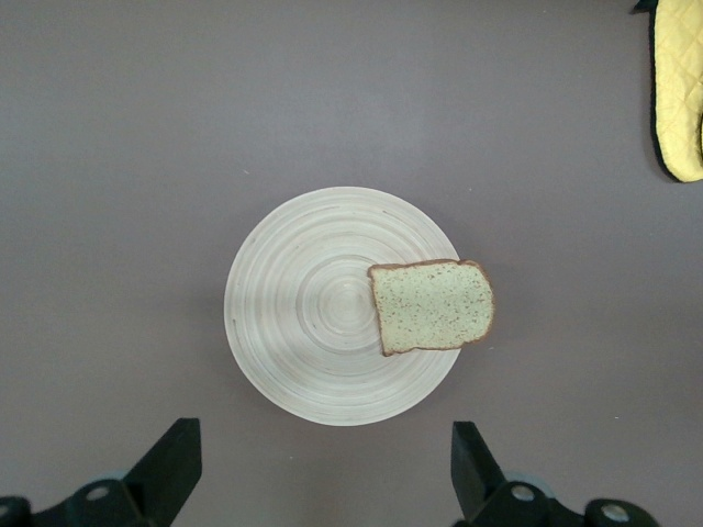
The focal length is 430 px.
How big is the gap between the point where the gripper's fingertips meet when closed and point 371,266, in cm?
37.5

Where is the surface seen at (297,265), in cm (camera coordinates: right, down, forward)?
(-7.2, -0.4, 53.2)

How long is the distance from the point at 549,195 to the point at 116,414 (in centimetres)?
64.1

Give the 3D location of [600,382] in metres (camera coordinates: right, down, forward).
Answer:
(0.337, 0.157, 0.581)

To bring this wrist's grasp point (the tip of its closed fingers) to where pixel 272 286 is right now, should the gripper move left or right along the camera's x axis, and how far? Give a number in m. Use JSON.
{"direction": "left", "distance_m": 0.092}

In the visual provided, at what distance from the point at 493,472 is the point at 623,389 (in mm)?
584

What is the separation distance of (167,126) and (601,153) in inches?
21.28

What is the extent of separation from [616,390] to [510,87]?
43.1cm

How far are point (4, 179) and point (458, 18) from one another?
586 millimetres

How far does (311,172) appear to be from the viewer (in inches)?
20.91

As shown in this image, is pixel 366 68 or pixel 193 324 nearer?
pixel 366 68

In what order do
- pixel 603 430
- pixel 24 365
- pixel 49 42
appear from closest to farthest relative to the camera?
pixel 49 42 → pixel 24 365 → pixel 603 430

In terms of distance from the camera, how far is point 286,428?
58.4 cm

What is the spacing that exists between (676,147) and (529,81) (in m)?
0.197

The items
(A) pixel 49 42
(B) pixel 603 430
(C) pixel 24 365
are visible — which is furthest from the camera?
(B) pixel 603 430

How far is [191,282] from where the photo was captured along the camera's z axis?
548 mm

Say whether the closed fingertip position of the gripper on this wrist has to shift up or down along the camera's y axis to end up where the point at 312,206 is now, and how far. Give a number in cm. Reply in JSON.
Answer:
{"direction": "up", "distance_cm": 13.5}

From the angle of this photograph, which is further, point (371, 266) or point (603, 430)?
point (603, 430)

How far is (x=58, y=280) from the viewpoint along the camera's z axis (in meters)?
0.541

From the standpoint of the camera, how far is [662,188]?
54.1 cm

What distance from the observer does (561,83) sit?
52.0cm

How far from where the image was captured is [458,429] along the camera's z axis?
0.139 metres

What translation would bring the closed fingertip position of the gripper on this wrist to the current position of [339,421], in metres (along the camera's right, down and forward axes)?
(-0.009, 0.133, 0.380)

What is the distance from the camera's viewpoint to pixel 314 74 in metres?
0.511

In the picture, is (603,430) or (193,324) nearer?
(193,324)

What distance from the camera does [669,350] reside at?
0.574m

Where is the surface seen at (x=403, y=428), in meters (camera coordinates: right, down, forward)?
(0.068, 0.223, 0.589)
